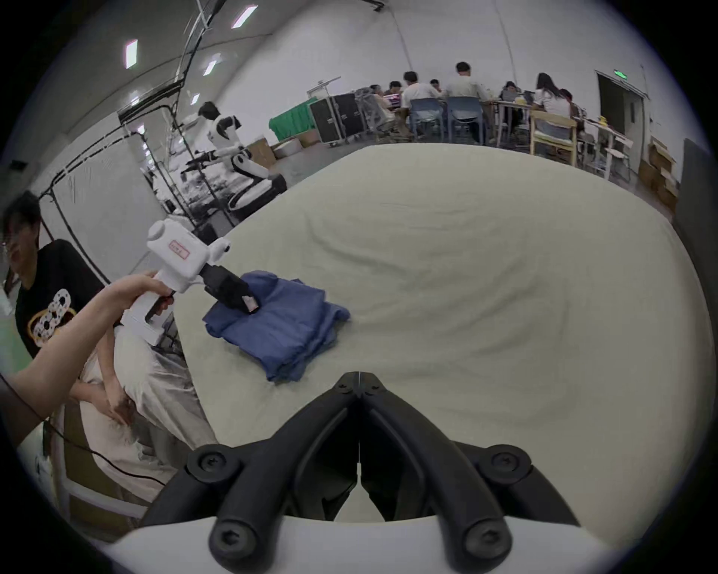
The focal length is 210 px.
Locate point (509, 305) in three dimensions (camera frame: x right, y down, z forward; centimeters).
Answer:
(23.1, 2.8, 27.3)

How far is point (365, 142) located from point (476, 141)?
106.78 inches

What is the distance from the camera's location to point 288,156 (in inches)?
237.56

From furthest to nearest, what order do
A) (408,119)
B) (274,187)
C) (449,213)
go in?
1. (408,119)
2. (274,187)
3. (449,213)

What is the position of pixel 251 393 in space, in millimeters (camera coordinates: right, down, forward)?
(-174, 172, 289)

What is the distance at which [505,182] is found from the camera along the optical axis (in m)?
0.531

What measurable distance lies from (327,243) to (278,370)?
1.054 ft

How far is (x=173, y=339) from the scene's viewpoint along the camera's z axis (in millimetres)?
1006

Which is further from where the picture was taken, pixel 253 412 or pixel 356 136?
pixel 356 136

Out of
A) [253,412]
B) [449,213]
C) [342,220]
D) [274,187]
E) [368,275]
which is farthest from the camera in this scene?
[274,187]

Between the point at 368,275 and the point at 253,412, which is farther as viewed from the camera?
the point at 368,275

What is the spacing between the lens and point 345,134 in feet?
14.097

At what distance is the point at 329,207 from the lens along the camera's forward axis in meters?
0.666

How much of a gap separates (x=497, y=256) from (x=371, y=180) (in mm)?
579

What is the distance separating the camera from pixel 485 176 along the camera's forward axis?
22.99 inches

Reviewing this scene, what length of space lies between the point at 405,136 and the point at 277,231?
3.769m

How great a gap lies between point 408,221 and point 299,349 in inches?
14.85

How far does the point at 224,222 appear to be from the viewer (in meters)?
2.865

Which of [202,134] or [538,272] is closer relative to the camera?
[538,272]

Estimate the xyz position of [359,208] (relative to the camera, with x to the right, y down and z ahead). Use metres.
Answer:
(0.004, -0.231, 0.597)

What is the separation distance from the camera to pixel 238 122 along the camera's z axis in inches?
62.53

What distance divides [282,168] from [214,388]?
560.3 centimetres

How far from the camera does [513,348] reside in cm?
23.2
